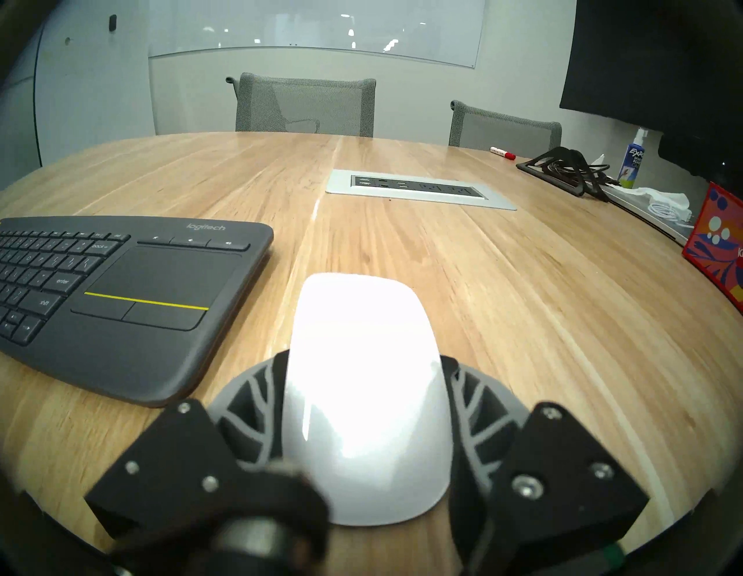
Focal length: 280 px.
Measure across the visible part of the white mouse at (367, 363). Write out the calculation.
True span ≈ 9.6 cm
Opposite edges: (367, 276), (367, 525)
Apparent span = 525 - 276 = 249 px
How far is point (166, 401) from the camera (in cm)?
9.3
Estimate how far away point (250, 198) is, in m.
0.297
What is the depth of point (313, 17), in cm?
188.6
